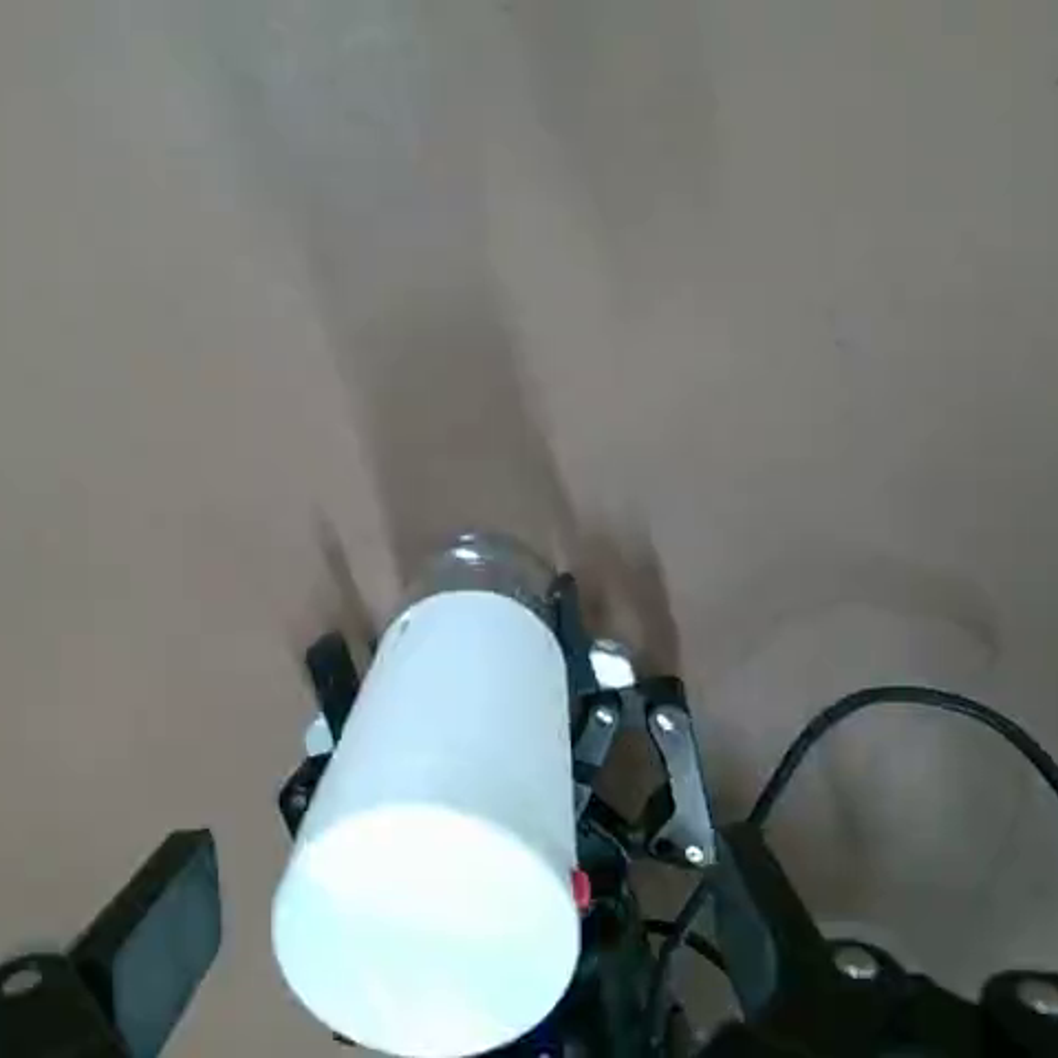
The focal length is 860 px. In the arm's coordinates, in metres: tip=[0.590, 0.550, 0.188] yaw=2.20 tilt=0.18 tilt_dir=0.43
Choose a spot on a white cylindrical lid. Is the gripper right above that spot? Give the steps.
White cylindrical lid: at (426, 926)
Spot straight below the gripper: (475, 824)
Gap right in the image: about -0.009 m
Gap up in the image: about -0.017 m
Image right, in the arm's axes = (cos(yaw), sin(yaw)) = (cos(2.20), sin(2.20)) = (-0.589, 0.808)
Image up, in the arm's axes = (-sin(yaw), cos(yaw)) = (-0.808, -0.589)
Move = gap right * image right + gap up * image up = -0.009 * (-0.589, 0.808) + (-0.017) * (-0.808, -0.589) = (0.019, 0.003) m
Goal = tip + move = (0.590, 0.550) + (0.019, 0.003) = (0.609, 0.553) m
Length of the move = sqrt(0.019^2 + 0.003^2) = 0.019 m
Lined up (within 0.02 m)? 0.019 < 0.02, so yes
